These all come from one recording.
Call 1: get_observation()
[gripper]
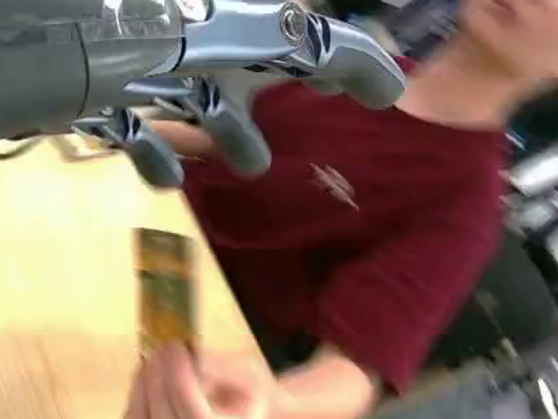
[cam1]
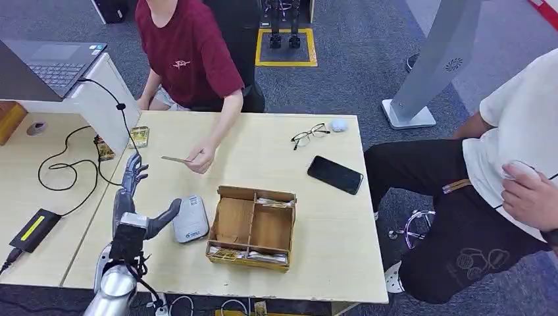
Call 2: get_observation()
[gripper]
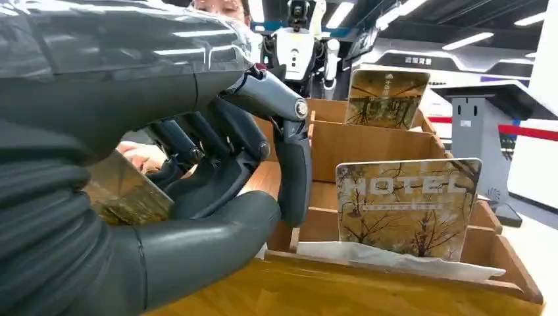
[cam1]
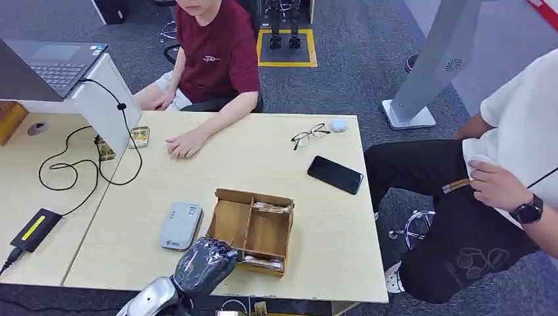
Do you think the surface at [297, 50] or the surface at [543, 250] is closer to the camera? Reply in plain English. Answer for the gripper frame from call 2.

The nearer one is the surface at [543, 250].

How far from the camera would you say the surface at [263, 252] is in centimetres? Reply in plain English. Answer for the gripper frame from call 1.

66.8 cm or so.

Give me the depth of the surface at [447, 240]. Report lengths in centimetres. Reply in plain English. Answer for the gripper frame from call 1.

About 59.2 cm.

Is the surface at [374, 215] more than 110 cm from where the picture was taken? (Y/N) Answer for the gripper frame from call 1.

N

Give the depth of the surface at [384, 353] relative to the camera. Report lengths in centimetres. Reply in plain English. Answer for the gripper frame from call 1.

53.1 cm, roughly.

